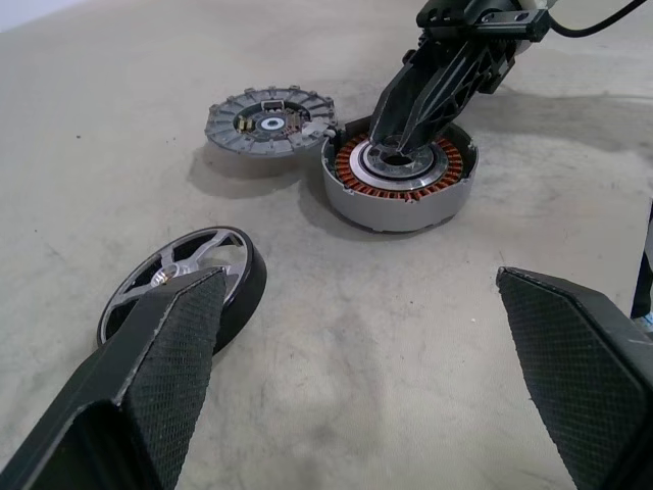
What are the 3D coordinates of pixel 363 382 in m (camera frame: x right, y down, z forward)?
(0.016, 0.058, 0.175)

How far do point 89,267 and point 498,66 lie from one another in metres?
0.271

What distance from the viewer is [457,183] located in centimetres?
21.8

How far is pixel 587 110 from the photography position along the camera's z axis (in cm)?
30.4

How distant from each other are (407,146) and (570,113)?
16.7 cm

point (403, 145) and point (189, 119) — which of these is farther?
point (189, 119)

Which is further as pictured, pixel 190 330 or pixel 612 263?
pixel 612 263

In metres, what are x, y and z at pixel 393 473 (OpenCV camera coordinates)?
(0.025, 0.084, 0.149)

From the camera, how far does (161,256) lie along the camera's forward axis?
0.213 metres

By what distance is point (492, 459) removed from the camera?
5.82 inches

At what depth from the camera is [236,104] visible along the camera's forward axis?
296 millimetres

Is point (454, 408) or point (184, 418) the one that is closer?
point (184, 418)

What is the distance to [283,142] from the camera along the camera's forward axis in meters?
0.258

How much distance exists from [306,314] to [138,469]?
0.142m

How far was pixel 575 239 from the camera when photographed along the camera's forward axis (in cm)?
21.7

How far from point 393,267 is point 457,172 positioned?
7.3cm

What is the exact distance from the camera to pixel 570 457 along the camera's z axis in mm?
74

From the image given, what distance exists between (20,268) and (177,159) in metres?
0.127

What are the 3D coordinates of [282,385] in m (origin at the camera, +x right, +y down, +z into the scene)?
(-0.020, 0.061, 0.178)

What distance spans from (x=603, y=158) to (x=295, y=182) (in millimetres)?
205

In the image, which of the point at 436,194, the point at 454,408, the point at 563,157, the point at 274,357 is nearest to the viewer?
the point at 454,408

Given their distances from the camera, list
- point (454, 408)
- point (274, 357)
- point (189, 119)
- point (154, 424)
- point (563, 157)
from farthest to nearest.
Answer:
1. point (189, 119)
2. point (563, 157)
3. point (274, 357)
4. point (454, 408)
5. point (154, 424)

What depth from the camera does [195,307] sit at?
0.085 metres
